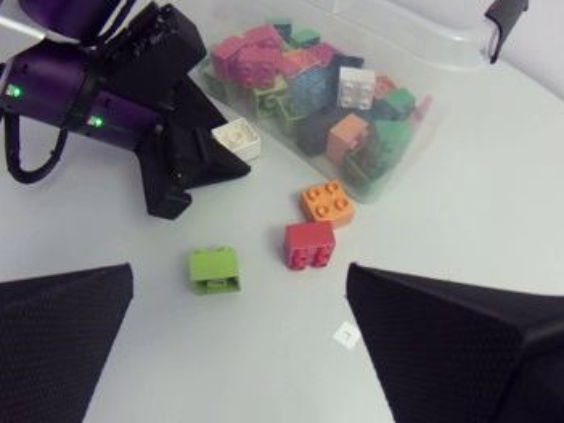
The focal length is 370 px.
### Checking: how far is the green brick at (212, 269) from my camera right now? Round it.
9 inches

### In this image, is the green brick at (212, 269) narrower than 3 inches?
yes

